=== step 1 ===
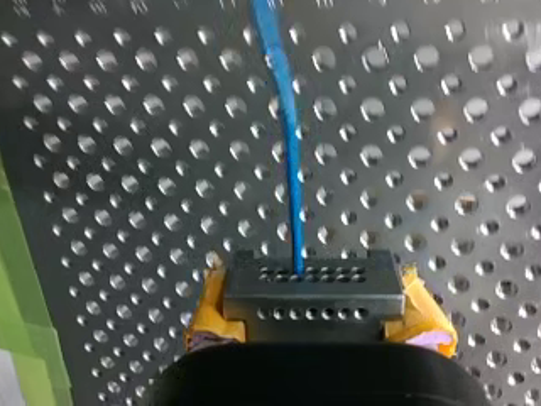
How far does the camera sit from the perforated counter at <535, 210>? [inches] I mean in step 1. 8.0 inches
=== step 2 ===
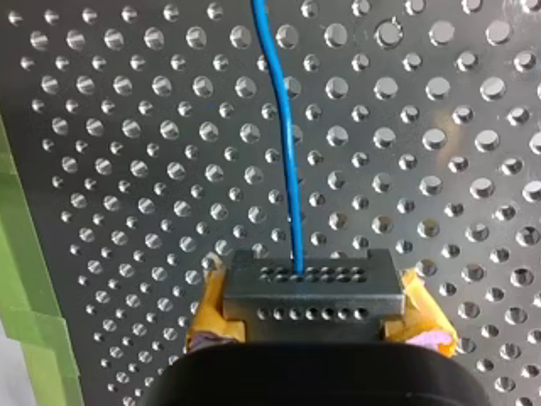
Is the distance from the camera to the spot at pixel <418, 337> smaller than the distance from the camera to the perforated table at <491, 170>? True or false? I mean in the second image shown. true
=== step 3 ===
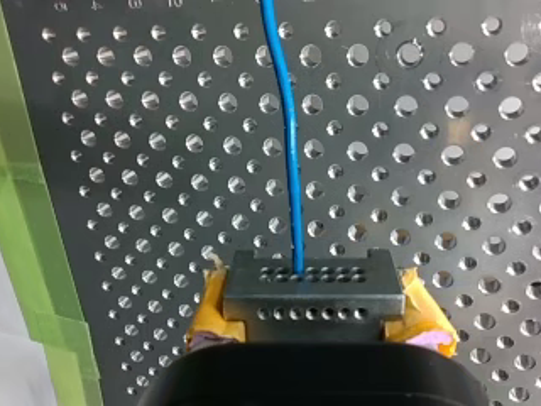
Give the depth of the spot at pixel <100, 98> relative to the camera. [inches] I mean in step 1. 9.7 inches
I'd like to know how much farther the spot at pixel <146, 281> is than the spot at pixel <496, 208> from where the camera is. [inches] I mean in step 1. 3.0 inches
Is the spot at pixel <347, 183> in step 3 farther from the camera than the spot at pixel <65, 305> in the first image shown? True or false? false
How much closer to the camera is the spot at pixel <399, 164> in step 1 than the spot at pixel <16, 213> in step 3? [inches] 3.8 inches
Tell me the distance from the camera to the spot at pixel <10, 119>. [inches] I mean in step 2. 10.6 inches
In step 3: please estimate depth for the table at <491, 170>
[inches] 8.1 inches
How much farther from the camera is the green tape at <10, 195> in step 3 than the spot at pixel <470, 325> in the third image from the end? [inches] 2.8 inches
